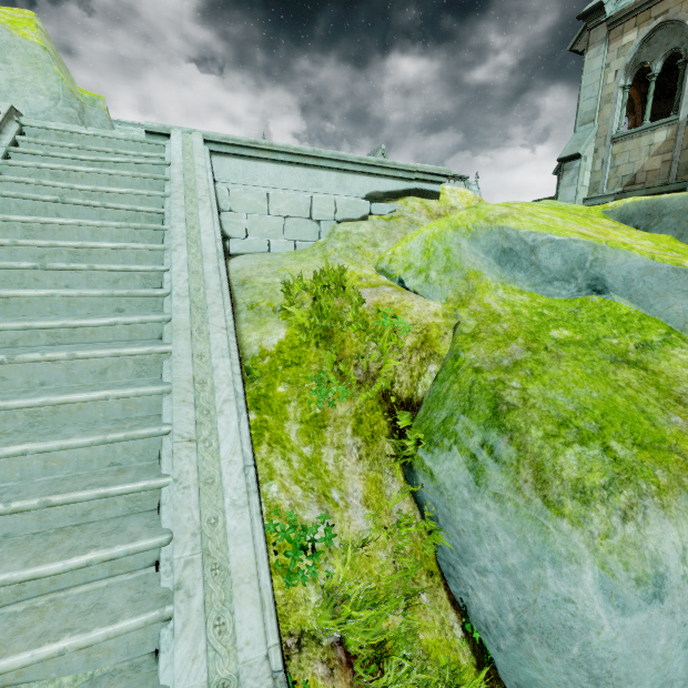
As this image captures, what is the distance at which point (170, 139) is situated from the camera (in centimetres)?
587

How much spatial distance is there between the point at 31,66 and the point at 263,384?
46.3 feet

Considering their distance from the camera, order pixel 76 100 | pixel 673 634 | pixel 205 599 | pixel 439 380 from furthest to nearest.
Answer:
1. pixel 76 100
2. pixel 439 380
3. pixel 673 634
4. pixel 205 599

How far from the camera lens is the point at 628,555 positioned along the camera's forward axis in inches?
108

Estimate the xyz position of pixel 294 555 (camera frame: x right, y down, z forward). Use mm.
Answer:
(-399, 1705, 2878)

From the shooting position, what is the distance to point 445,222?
19.4 feet

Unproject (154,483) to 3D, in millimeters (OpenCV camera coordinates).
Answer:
(-1375, 1010, 2574)

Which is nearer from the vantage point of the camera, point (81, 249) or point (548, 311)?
point (81, 249)

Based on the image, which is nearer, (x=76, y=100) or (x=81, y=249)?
(x=81, y=249)

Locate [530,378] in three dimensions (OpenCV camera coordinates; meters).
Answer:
(2.02, 0.37, 3.86)

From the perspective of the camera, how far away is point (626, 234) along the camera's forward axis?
6.43m

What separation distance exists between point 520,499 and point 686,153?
13795 mm

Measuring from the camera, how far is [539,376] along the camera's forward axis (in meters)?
3.88

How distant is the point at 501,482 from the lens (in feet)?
10.8

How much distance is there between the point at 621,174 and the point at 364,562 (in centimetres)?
1546

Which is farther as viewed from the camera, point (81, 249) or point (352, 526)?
point (81, 249)

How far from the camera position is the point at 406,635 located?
2993 millimetres

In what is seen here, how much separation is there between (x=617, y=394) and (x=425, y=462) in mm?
2069

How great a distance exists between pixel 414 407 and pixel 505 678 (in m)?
2.59

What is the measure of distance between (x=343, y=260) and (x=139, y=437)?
440cm

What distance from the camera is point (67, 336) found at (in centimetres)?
323

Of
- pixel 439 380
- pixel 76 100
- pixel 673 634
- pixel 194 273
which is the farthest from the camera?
pixel 76 100

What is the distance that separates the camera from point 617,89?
1242cm
